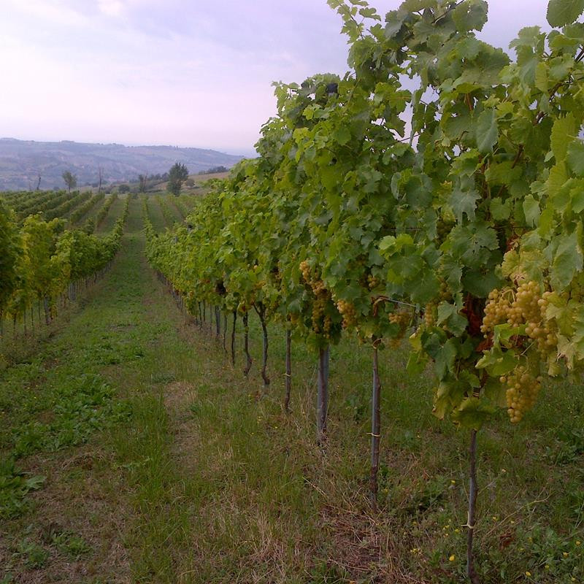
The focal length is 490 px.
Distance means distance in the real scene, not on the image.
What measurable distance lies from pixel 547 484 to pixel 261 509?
2558 mm

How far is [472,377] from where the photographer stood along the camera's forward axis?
2498mm

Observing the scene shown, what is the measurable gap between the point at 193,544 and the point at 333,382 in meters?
4.09

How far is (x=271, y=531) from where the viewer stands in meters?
3.64

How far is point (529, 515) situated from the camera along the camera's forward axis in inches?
149

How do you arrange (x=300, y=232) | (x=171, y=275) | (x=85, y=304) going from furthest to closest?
(x=85, y=304) > (x=171, y=275) > (x=300, y=232)

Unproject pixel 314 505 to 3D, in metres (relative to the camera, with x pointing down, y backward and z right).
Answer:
(1.77, -4.02, 0.18)

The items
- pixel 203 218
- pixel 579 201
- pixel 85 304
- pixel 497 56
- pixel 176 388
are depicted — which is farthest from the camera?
pixel 85 304

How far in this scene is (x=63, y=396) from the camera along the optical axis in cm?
748

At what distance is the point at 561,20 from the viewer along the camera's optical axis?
1.74 meters

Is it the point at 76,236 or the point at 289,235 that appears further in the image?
the point at 76,236

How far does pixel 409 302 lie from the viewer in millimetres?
3537

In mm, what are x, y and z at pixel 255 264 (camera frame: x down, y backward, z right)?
(-388, -6887, -512)

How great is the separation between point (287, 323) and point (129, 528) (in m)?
2.53

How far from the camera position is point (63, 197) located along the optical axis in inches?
2655

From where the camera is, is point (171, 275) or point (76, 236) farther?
point (76, 236)

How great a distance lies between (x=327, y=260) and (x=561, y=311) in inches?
87.5

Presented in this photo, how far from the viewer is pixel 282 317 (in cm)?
571

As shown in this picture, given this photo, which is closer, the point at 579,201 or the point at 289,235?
the point at 579,201

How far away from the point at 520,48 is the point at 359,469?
11.9ft

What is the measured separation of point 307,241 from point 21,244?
7900mm

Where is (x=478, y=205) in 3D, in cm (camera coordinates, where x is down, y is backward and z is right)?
(-44, -247, 95)

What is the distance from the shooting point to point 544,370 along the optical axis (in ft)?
22.6
